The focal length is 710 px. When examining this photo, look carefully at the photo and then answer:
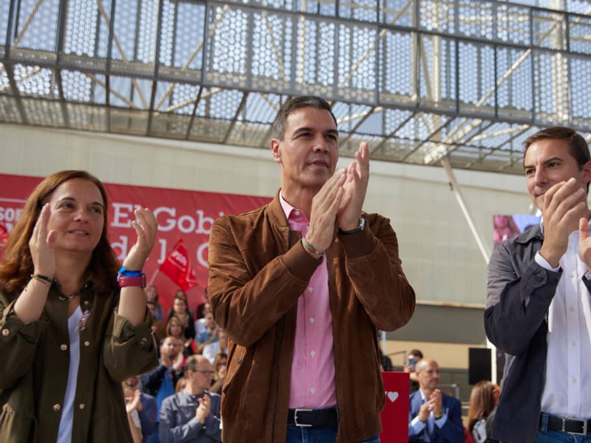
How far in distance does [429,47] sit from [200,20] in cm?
318

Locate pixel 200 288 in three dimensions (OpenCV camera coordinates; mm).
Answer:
(-1393, 986, 10489)

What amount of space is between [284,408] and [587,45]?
9.17m

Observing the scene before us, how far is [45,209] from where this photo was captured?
8.25 ft

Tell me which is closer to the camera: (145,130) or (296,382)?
(296,382)

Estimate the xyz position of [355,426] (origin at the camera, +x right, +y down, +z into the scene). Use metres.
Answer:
(0.18, 0.61, 2.10)

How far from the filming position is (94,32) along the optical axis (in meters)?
8.04

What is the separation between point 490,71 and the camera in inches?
362

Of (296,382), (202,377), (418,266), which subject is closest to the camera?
(296,382)

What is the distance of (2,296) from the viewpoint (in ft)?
8.58

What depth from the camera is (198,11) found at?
334 inches

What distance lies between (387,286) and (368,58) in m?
7.00

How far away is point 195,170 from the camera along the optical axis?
13.0 metres

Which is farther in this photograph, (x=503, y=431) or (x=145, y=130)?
(x=145, y=130)

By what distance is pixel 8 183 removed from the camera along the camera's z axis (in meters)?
9.99

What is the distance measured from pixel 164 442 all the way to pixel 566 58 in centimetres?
711

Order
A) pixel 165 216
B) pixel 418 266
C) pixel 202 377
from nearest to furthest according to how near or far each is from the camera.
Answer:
pixel 202 377, pixel 165 216, pixel 418 266

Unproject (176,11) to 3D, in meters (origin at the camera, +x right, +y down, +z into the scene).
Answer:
(-1.41, -2.49, 8.46)

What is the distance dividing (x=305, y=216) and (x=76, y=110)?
7694 millimetres

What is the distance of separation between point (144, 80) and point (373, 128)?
3050 millimetres

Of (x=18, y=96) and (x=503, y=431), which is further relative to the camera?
(x=18, y=96)

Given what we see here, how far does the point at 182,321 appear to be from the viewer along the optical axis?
9.52 meters

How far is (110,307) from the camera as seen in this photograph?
268cm
